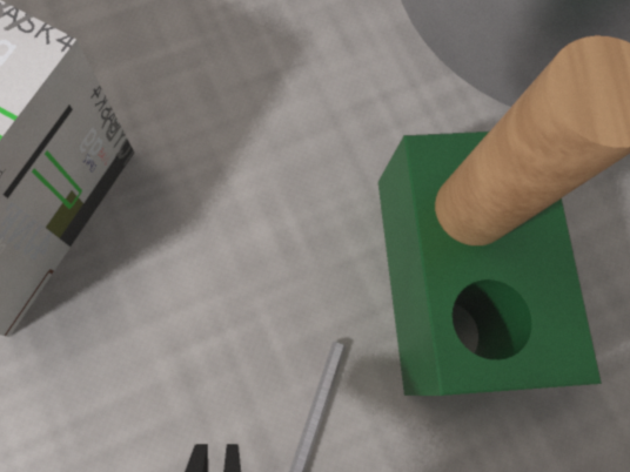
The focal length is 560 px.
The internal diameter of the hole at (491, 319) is 19 millimetres.
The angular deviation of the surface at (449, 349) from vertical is 90 degrees.
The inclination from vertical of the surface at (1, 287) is 0 degrees.
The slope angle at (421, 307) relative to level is 90 degrees.
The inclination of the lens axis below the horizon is 73 degrees.
